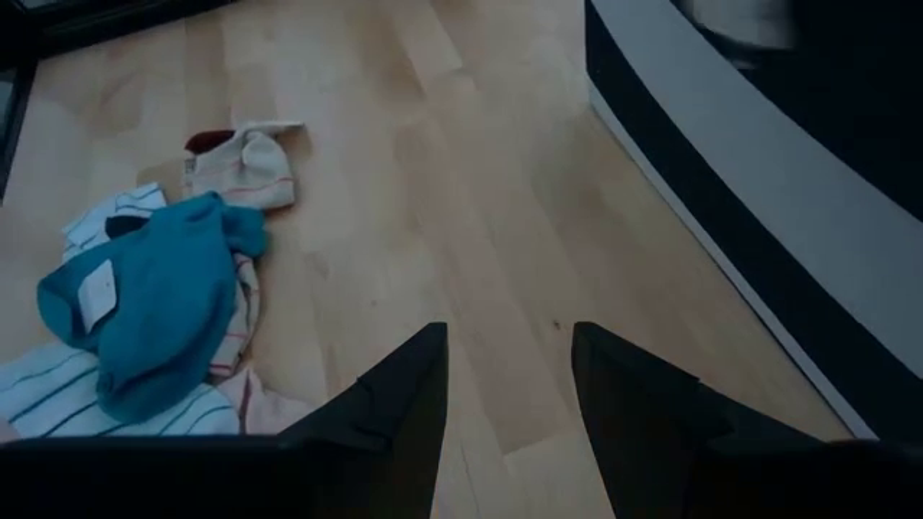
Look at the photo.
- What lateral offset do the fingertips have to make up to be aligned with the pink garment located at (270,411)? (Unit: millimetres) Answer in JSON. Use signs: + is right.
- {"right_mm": -127}
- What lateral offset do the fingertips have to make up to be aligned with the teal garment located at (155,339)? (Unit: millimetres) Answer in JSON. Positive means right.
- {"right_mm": -187}
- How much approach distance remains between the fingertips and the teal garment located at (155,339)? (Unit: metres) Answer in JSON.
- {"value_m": 0.135}
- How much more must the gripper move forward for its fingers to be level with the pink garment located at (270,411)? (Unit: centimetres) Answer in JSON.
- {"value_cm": 13.1}
